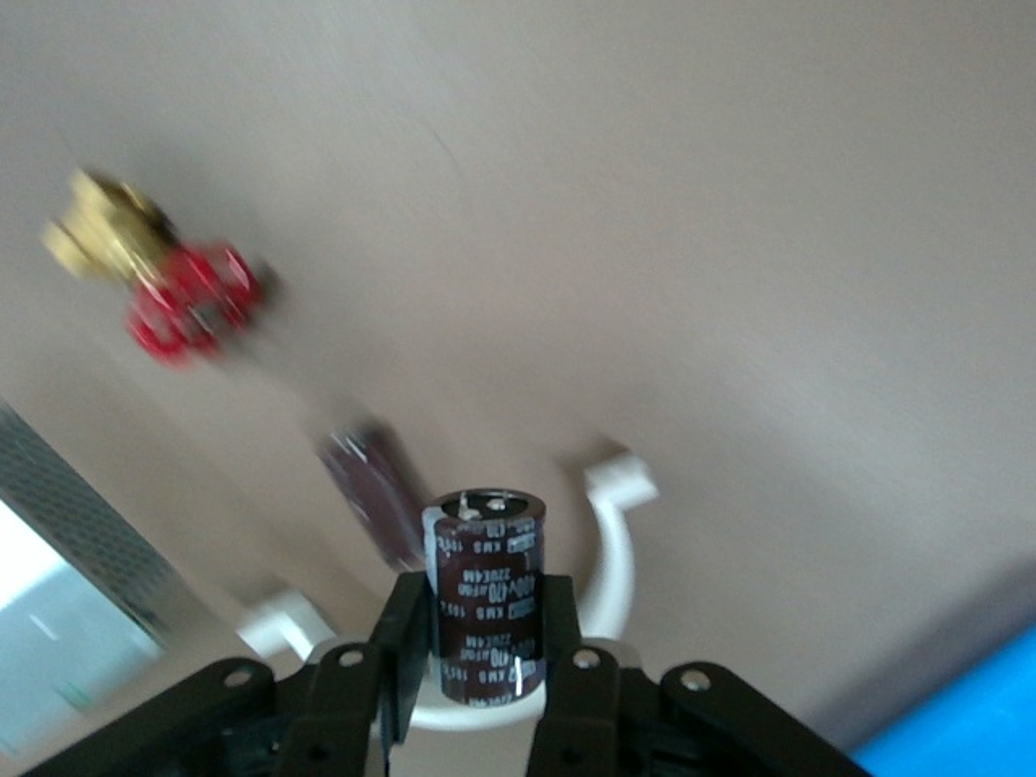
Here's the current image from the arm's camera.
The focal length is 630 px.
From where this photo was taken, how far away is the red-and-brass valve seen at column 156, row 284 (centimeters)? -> 22
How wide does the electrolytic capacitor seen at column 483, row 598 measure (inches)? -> 1
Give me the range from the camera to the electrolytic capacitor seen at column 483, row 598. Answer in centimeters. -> 14
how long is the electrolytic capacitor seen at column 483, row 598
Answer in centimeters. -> 5
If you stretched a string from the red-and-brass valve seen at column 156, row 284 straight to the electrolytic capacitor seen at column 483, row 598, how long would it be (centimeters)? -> 17
